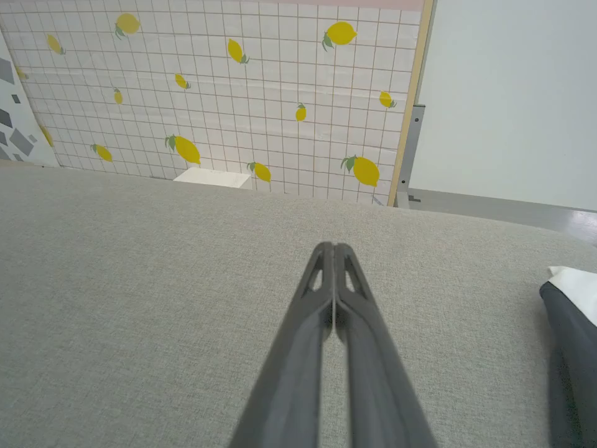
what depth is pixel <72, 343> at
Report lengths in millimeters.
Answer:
257
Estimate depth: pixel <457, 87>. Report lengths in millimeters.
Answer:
861
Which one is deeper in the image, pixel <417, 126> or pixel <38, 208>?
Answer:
pixel <417, 126>
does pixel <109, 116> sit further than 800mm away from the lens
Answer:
yes
